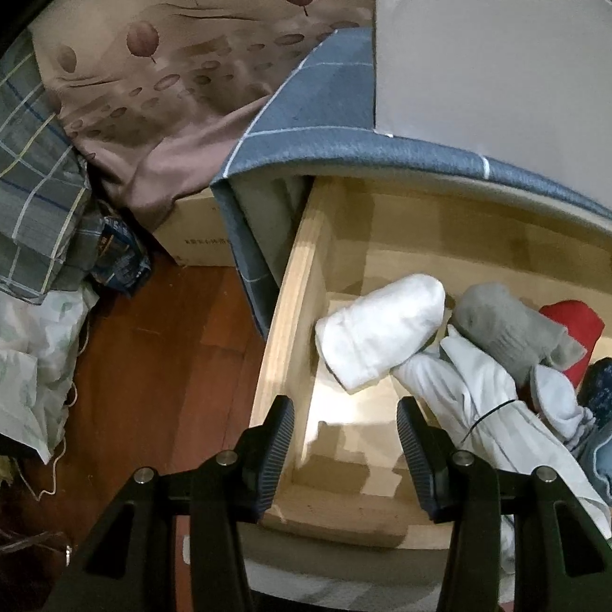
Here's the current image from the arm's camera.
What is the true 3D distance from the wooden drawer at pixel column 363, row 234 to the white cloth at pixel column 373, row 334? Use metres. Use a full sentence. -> The wooden drawer at pixel column 363, row 234 and the white cloth at pixel column 373, row 334 sit about 0.12 m from each other.
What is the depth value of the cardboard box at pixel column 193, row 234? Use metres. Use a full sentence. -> The cardboard box at pixel column 193, row 234 appears at a camera distance of 0.52 m.
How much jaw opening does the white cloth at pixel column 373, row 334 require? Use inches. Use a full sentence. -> The width across the white cloth at pixel column 373, row 334 works out to 2 in.
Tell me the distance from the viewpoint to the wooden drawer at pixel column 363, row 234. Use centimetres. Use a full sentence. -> The estimated depth of the wooden drawer at pixel column 363, row 234 from the camera is 27 cm.
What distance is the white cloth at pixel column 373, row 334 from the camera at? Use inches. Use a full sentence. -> Along the camera's viewing axis, the white cloth at pixel column 373, row 334 is 7 in out.
